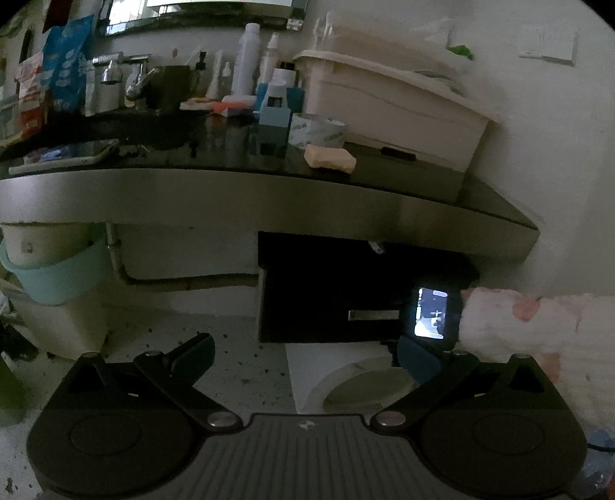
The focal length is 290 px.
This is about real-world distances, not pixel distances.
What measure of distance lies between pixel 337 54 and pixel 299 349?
70.6 centimetres

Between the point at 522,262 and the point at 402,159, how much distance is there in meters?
0.305

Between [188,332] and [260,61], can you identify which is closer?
[260,61]

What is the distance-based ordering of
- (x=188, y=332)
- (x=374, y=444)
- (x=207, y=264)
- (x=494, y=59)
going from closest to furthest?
1. (x=374, y=444)
2. (x=494, y=59)
3. (x=207, y=264)
4. (x=188, y=332)

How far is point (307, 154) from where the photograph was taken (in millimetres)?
323

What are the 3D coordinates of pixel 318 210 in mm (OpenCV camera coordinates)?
(11, -62, 312)

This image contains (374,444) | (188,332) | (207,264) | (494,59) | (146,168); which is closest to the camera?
(374,444)

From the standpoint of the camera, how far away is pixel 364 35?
0.402 m

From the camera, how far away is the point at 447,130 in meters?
0.469

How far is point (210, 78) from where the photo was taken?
0.576 m

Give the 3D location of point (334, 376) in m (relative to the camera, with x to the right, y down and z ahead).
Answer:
(0.063, 0.254, 0.626)

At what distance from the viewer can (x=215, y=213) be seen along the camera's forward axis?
0.295 metres

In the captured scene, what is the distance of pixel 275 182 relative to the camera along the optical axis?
11.24 inches

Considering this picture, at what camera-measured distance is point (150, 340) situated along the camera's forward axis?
0.915 metres

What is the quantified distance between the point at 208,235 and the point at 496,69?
90.1 centimetres

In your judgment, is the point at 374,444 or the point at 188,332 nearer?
the point at 374,444

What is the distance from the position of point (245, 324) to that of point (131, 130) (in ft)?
2.765

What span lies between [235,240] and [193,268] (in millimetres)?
152

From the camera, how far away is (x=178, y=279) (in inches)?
27.89

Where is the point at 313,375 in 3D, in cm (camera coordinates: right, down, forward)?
(1.5, 26.6, 66.3)

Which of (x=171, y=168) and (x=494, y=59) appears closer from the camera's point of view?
(x=171, y=168)

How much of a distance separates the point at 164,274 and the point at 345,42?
2.351 ft

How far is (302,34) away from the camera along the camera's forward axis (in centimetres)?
55.4
